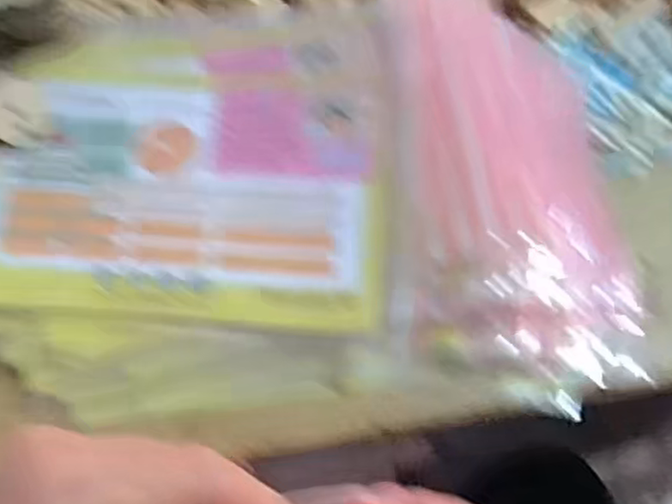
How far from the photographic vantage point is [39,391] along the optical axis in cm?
28.7

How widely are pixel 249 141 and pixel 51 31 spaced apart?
132 mm

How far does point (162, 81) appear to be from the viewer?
357 mm

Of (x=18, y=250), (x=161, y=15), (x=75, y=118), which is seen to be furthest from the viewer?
(x=161, y=15)

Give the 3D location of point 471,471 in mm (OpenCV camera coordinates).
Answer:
(143, 237, 707)

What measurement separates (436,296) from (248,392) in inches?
3.89

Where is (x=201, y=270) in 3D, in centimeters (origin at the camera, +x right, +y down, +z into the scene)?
(-6.5, 0.9, 31.0)

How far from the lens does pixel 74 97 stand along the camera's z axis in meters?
0.34

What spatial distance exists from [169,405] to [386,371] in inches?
4.09

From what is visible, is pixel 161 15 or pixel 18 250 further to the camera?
pixel 161 15

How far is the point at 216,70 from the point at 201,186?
7.4cm

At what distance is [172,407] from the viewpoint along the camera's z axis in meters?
0.30

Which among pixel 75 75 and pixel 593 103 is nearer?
pixel 75 75

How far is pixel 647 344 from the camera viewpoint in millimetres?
338

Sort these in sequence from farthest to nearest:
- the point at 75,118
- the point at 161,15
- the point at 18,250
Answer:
the point at 161,15
the point at 75,118
the point at 18,250

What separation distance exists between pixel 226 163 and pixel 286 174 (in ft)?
0.10

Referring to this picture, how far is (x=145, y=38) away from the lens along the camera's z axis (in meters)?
0.37

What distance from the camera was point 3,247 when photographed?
1.000 ft

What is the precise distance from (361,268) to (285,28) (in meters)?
0.16

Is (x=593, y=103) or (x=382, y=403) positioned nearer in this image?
(x=382, y=403)

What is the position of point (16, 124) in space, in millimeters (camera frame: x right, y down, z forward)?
(-166, -66, 330)

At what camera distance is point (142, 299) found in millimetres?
300

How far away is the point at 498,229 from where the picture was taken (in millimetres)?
306
